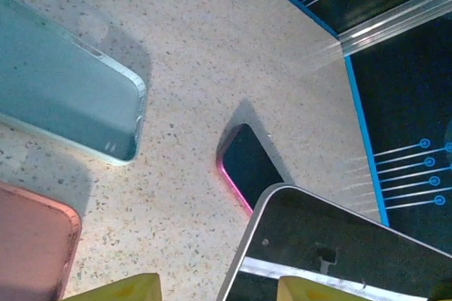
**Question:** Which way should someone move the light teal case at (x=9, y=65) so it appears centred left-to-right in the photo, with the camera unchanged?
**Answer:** right

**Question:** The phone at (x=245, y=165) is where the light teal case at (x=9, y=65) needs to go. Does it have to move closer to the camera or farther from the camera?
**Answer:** farther

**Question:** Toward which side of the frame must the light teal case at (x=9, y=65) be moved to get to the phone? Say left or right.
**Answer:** right

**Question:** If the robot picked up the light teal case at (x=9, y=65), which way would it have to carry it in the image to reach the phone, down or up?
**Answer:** down

